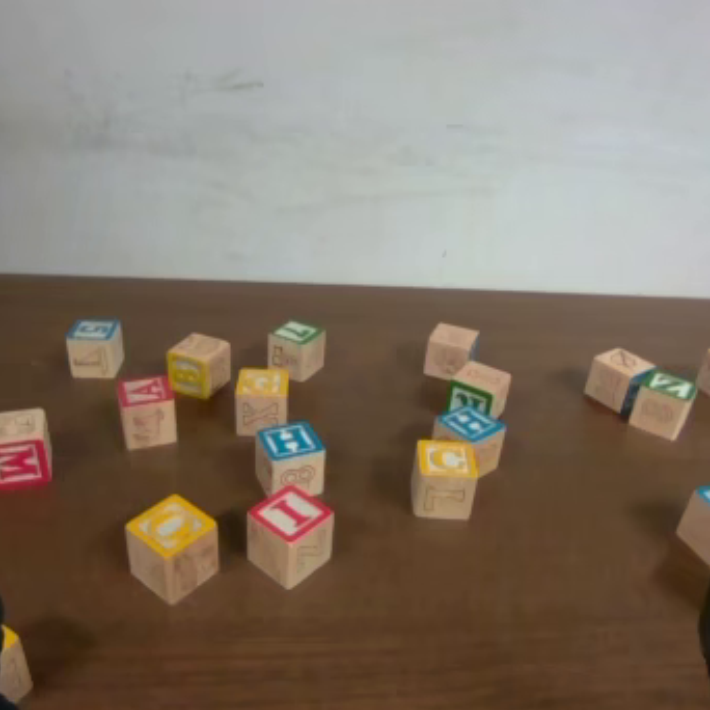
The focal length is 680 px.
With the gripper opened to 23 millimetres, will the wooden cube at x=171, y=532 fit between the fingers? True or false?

false

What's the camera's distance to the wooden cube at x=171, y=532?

30.2 centimetres

